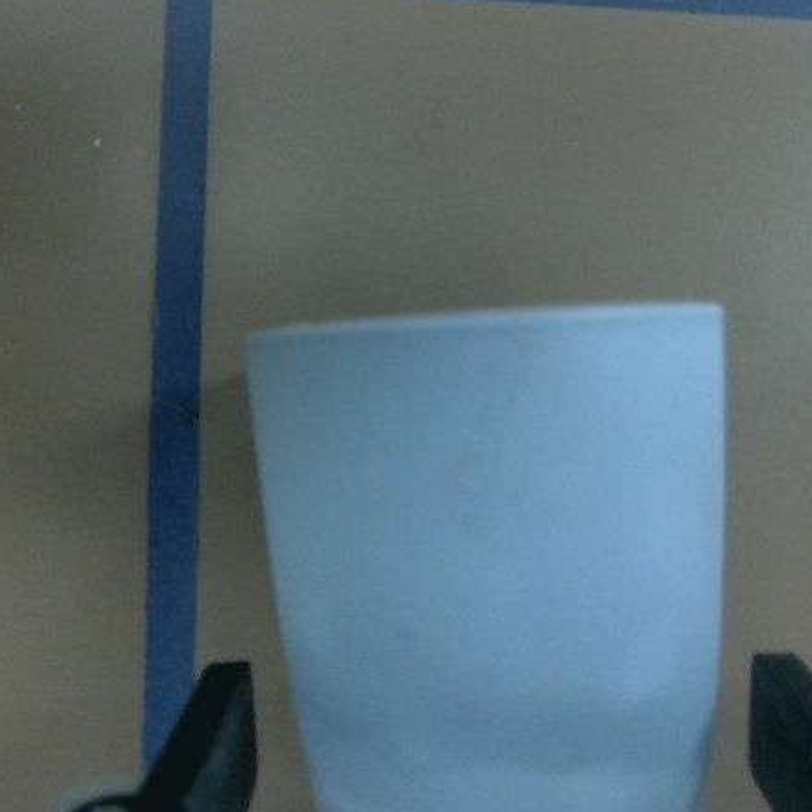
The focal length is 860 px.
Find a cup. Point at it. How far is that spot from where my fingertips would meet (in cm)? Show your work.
Where the fingertips would meet: at (497, 683), depth ≈ 16.0 cm
Cup: at (493, 482), depth ≈ 15.8 cm
Ahead = object depth - fingertip depth = 15.8 - 16.0 = -0.2 cm
Right of the fingertips ≈ -0.1 cm
Down from the fingertips ≈ -3.8 cm
Total distance = √(ahead² + right² + down²) = √((-0.2)² + (-0.1)² + (-3.8)²) = 3.8 cm
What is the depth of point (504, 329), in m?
0.166
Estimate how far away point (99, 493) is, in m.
0.175
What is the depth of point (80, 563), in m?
0.173
